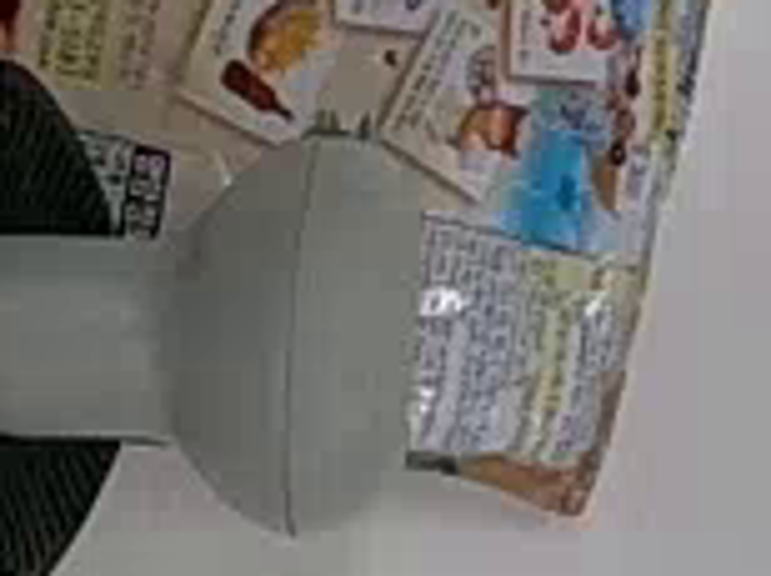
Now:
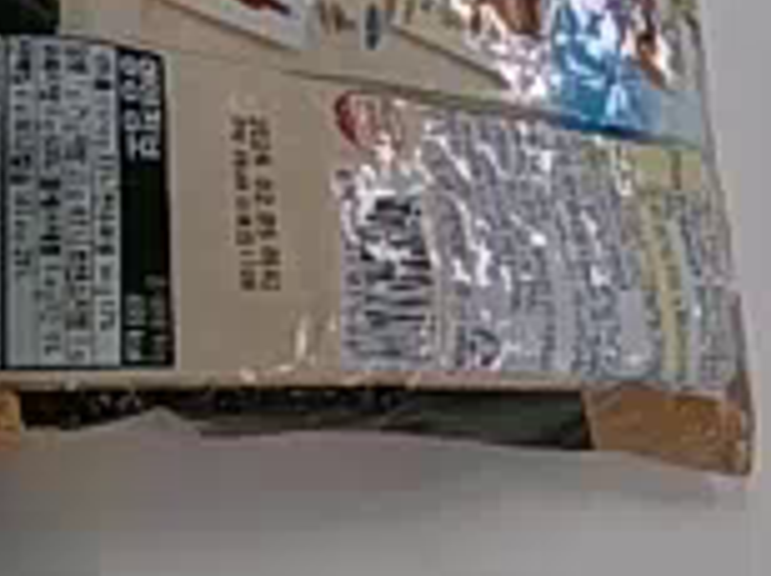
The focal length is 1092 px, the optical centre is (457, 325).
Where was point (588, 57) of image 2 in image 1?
[550, 177]
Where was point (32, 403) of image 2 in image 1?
moved
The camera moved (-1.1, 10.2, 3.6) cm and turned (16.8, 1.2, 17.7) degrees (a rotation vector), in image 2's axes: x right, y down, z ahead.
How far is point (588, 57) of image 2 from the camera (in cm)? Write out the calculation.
Same point in image 1: (550, 177)
Lens distortion: small
Without the rotation = (550, 177) rotated by (-16.8, -1.2, -17.7) degrees = (527, 477)
Parallax in y = 477 - 57 = 420 px
Pixels from centre = 477 - 325 = 152 px
Depth = (focal length * move down - pixels from centre * move ahead) / parallax = (1092 * 10.2 - 152 * 3.6) / 420 = (11138.4 - 547.2) / 420 = 10591.2 / 420 = 25.2 cm
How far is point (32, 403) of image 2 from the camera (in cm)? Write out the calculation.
Same point in image 1: it moved, so can't triangulate
Depth: about 18.2 cm
